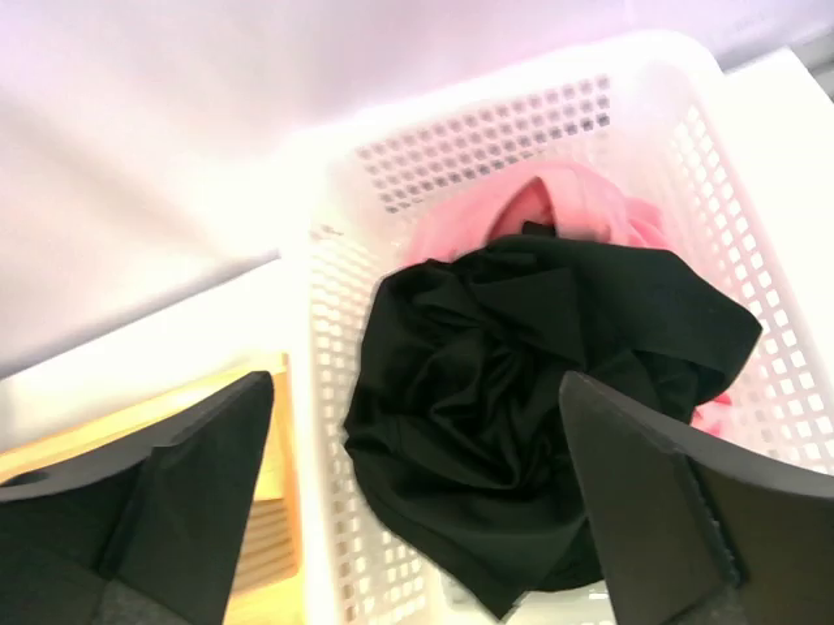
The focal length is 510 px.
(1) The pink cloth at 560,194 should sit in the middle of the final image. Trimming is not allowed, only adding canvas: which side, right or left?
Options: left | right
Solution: right
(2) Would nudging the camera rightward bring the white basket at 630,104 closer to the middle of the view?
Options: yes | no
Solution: yes
